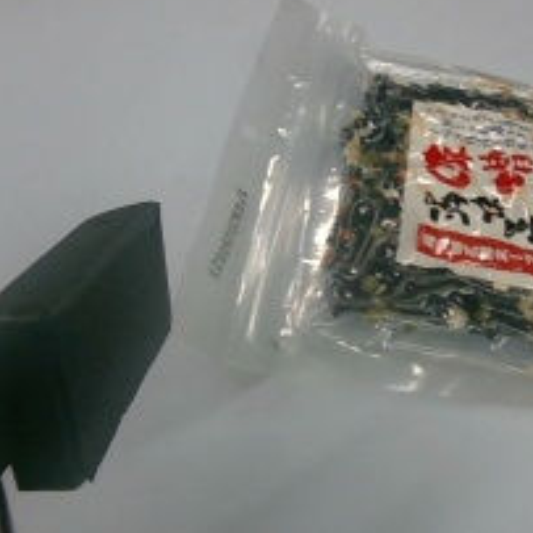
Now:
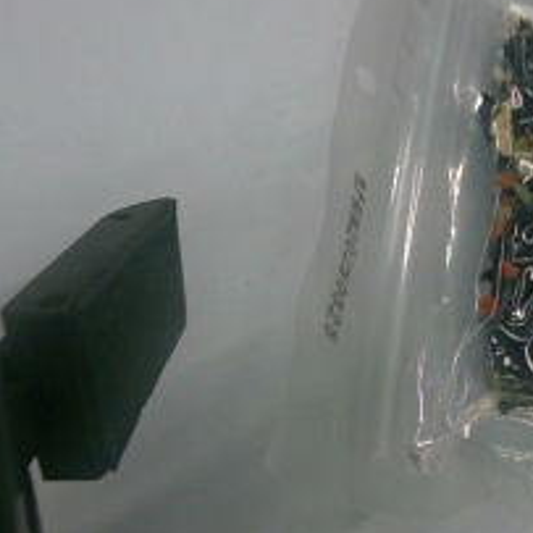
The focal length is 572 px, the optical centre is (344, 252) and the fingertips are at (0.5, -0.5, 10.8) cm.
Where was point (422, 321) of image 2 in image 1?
[282, 269]
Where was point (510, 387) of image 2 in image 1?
[339, 300]
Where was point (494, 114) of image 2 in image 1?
[347, 140]
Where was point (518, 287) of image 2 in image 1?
[352, 245]
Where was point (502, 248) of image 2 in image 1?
[342, 222]
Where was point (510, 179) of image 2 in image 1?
[355, 180]
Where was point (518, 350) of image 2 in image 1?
[342, 278]
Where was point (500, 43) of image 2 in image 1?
[361, 93]
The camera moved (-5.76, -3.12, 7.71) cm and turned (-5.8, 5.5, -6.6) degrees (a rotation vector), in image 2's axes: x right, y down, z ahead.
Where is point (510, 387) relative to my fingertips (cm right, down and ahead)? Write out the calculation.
Same point in image 1: (339, 300)
Lens distortion: small
With the camera's turn undone = (339, 300) rotated by (5.8, -5.5, 6.6) degrees = (282, 238)
Parallax in x = 282 − 510 = -228 px
Pixels from centre = 282 − 344 = -62 px
Depth = (focal length × move right − pixels from centre × move ahead) / parallax = (572 × (-5.76) − (-62) × 7.71) / (-228) = (-3294.72 − (-478.02)) / (-228) = -2816.7 / (-228) = 12.4 cm
Right of the camera = (x − centre x) × depth / focal length = (510 − 344) × 12.4 / 572 = 3.6 cm
Down from the camera = (y − centre y) × depth / focal length = (387 − 252) × 12.4 / 572 = 2.9 cm
From the fingertips = (right, down, depth) − fingertips = (3.6, 2.9, 12.4) − (0.5, -0.5, 10.8) = (3.1, 3.4, 1.6) cm
Between the fingers? no
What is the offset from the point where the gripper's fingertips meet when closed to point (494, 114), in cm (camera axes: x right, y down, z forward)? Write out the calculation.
Same point in image 1: (347, 140)
Lens distortion: small
With the camera's turn undone = (347, 140) rotated by (5.8, -5.5, 6.6) degrees = (308, 76)
Parallax in x = 308 − 494 = -186 px
Pixels from centre = 308 − 344 = -36 px
Depth = (focal length × move right − pixels from centre × move ahead) / parallax = (572 × (-5.76) − (-36) × 7.71) / (-186) = (-3294.72 − (-277.56)) / (-186) = -3017.16 / (-186) = 16.2 cm
Right of the camera = (x − centre x) × depth / focal length = (494 − 344) × 16.2 / 572 = 4.2 cm
Down from the camera = (y − centre y) × depth / focal length = (114 − 252) × 16.2 / 572 = -3.9 cm
From the fingertips = (right, down, depth) − fingertips = (4.2, -3.9, 16.2) − (0.5, -0.5, 10.8) = (3.7, -3.4, 5.4) cm
Between the fingers? no
